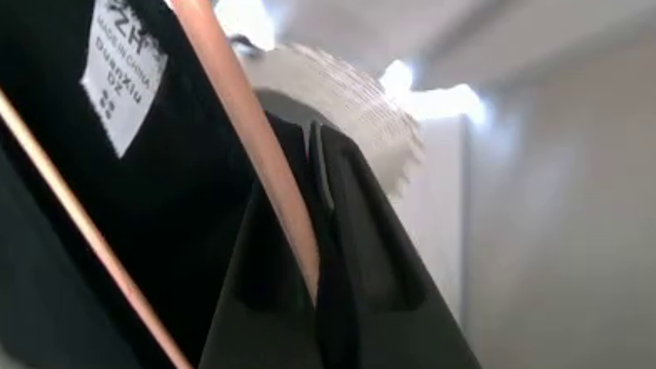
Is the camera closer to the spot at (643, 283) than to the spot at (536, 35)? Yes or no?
yes
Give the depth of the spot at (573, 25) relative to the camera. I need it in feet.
4.1
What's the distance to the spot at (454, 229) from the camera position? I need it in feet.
4.6
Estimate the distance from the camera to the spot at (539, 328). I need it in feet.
3.9
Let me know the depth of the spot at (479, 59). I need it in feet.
4.6
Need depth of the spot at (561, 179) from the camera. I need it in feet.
4.1
